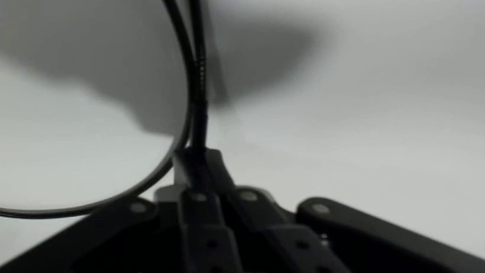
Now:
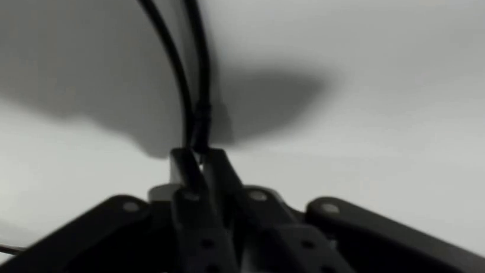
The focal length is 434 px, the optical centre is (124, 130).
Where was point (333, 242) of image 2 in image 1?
on the gripper
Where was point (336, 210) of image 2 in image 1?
on the gripper
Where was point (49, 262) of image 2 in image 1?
on the gripper
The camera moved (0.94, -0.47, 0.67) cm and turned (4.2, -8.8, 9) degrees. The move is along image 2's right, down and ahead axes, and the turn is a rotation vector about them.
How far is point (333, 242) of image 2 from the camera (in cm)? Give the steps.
Same point in image 1: it moves with the camera, so can't triangulate
Estimated depth ≈ 11.6 cm
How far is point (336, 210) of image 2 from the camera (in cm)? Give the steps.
Same point in image 1: it moves with the camera, so can't triangulate
Estimated depth ≈ 11.9 cm
